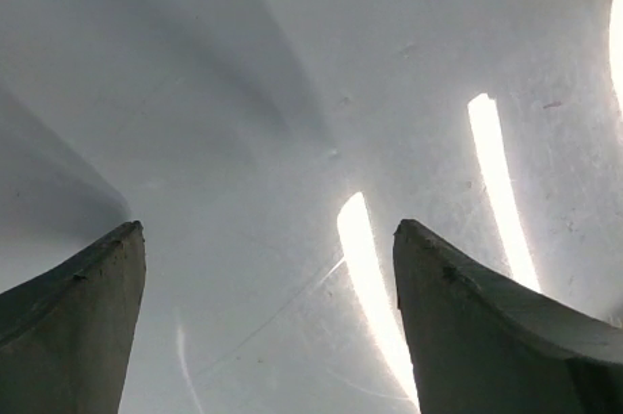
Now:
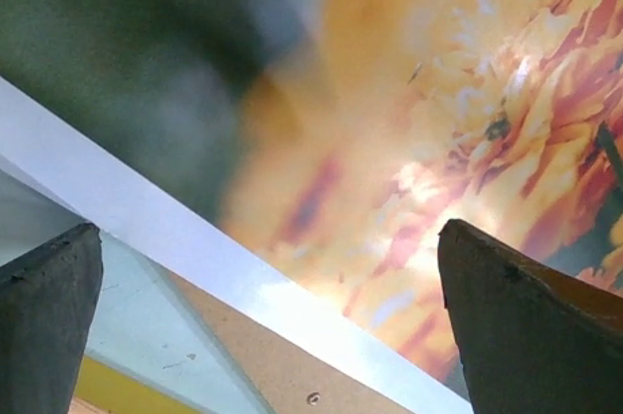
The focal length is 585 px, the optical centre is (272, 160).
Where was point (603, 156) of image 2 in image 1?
out of view
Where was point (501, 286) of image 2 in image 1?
on the gripper
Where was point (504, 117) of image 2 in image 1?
out of view
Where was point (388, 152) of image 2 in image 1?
out of view
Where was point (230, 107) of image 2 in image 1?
out of view
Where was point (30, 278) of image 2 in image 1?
on the gripper
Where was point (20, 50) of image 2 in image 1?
out of view
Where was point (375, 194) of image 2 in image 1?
out of view
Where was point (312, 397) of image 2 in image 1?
out of view
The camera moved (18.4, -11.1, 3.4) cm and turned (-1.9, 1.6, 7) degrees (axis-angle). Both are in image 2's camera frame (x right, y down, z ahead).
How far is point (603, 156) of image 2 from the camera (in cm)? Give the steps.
Same point in image 1: out of view, so can't triangulate
Depth ≈ 22.6 cm
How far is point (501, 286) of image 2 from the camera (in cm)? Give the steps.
Same point in image 1: it moves with the camera, so can't triangulate
Depth ≈ 10.7 cm
